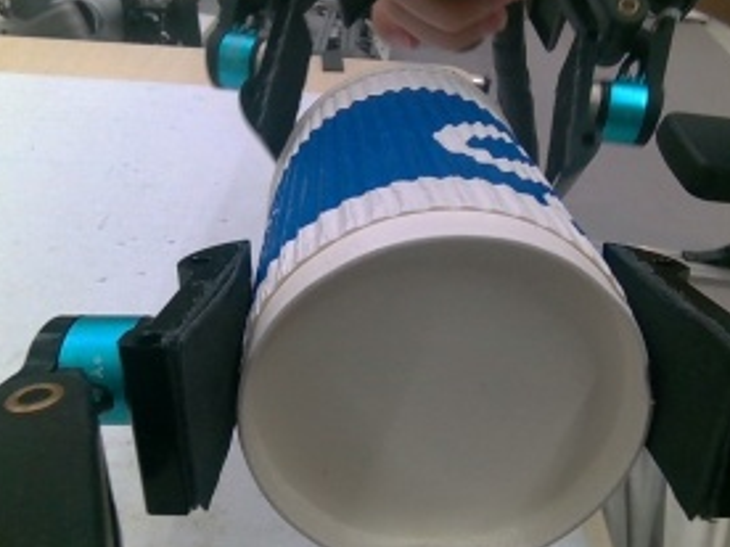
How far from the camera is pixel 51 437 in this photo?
0.061 m

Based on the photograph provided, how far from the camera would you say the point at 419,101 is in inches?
4.73

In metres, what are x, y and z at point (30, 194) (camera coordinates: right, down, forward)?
(-0.202, -0.048, 0.348)

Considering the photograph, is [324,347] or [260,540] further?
[260,540]

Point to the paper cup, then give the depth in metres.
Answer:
(440, 358), 0.079 metres

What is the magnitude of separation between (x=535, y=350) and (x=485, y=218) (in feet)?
0.065

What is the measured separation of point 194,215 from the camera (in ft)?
1.127

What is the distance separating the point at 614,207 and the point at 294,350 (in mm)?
1488

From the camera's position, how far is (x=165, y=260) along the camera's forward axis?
1.031 feet

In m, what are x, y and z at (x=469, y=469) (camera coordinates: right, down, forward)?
(0.016, 0.030, 0.087)

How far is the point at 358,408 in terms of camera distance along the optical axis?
82mm

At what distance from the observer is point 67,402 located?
6.6 centimetres

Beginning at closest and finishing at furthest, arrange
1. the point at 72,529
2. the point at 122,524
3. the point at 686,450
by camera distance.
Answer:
the point at 72,529, the point at 686,450, the point at 122,524

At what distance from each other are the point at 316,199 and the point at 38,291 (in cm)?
25.4

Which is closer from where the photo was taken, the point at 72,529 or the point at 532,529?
the point at 72,529

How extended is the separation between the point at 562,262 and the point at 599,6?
100 millimetres

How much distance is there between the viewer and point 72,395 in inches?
2.63

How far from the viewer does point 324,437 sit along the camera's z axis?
0.084 m
